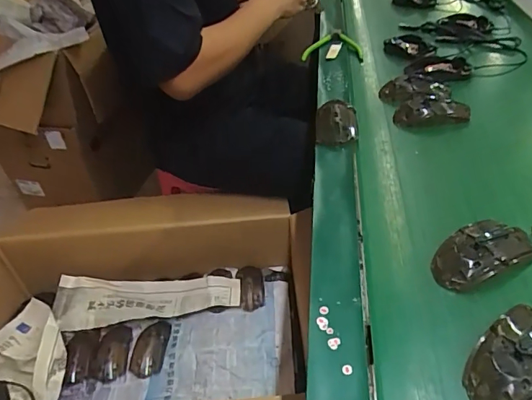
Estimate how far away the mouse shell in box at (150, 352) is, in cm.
83.2
